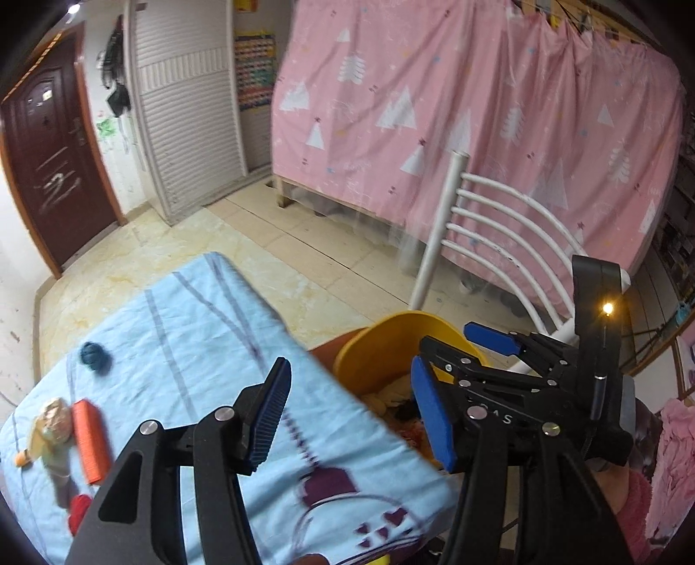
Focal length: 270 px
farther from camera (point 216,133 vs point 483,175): Point 216,133.
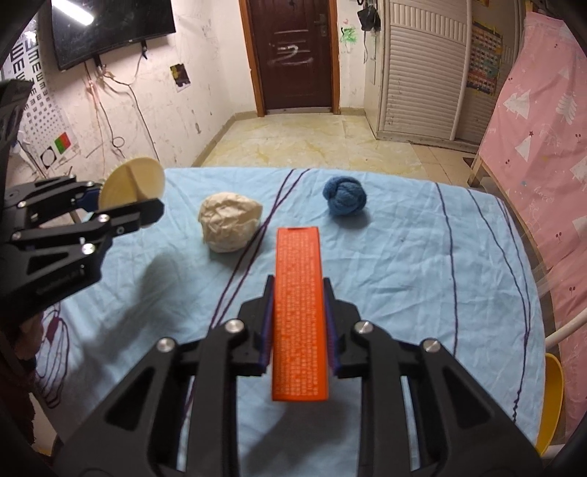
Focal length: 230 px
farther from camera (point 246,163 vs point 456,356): Point 246,163.
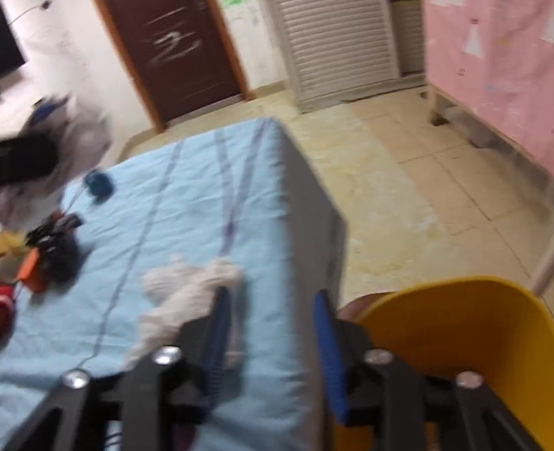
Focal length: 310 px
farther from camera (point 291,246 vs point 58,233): Point 58,233.
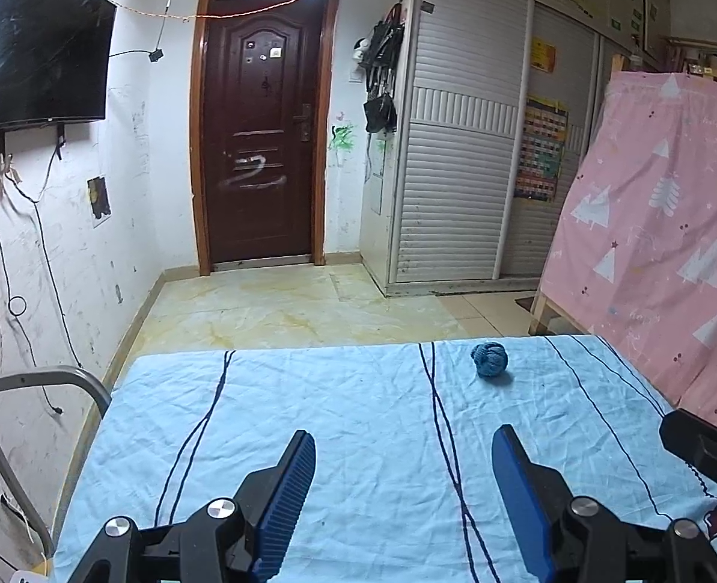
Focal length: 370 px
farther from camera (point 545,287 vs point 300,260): Point 300,260.
